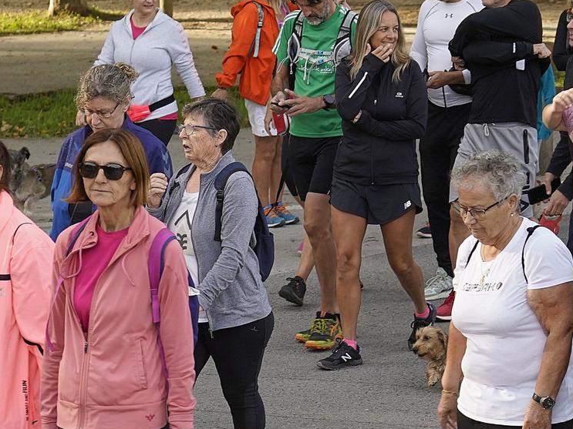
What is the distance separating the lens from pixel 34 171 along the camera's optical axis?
9.50 m

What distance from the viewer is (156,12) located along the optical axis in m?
11.8

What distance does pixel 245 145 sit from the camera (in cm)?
1649

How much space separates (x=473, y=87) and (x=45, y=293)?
5.46m

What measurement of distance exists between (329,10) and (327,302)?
176 centimetres

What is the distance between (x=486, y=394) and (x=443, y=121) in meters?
5.31

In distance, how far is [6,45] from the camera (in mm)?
24135

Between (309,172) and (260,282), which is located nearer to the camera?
(260,282)

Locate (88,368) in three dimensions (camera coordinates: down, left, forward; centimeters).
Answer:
(50, 64, 570)

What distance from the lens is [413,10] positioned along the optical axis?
2686 cm

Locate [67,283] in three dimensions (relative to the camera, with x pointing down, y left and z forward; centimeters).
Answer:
(23, 72, 580)

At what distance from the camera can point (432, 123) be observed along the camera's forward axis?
1107 cm

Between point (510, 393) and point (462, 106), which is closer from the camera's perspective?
point (510, 393)

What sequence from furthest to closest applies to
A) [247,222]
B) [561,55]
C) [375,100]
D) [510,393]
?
[561,55], [375,100], [247,222], [510,393]

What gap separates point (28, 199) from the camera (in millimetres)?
8990

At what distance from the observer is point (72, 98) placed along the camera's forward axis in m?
19.6

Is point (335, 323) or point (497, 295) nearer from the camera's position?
point (497, 295)

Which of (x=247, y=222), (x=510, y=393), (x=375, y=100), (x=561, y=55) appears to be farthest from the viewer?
(x=561, y=55)

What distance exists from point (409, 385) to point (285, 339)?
1214 millimetres

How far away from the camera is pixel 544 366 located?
5751 mm

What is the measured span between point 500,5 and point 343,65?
157 centimetres

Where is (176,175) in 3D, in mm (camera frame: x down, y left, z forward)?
(-171, 476, 7689)

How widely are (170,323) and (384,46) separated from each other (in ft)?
13.2
